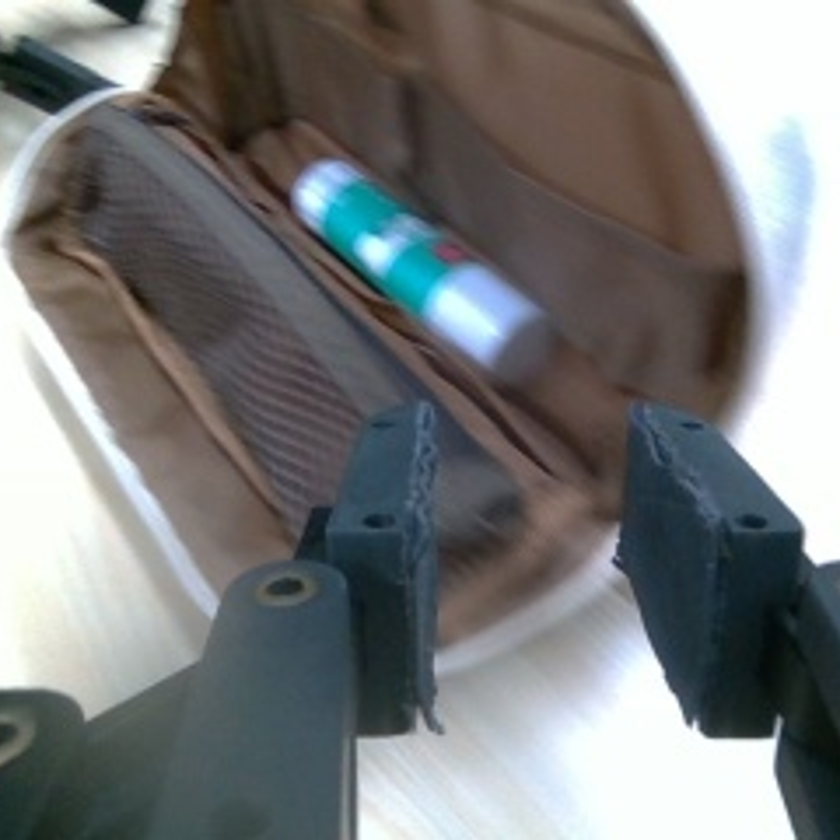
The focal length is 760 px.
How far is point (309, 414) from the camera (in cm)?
18.7
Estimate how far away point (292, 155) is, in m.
0.26
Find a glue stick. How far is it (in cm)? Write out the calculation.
Location: (411, 260)
Edges: (396, 302), (445, 239)
Size in the image = √((445 - 396)² + (302 - 239)²) = 80 px
Actual size ≈ 2.3 cm
Distance = focal length × actual size / size in the image = 760 × 2.3 / 80 = 21.8 cm
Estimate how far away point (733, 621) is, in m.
0.07
